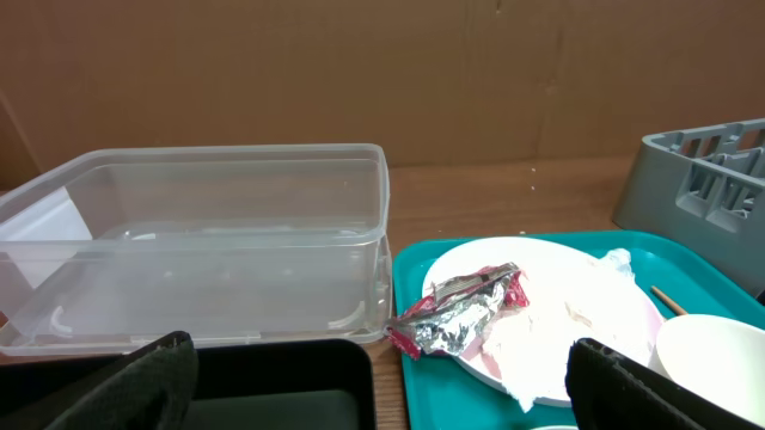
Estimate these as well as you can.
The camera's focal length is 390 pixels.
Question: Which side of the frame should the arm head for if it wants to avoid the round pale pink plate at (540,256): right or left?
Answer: left

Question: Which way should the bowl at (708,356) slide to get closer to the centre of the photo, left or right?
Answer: left

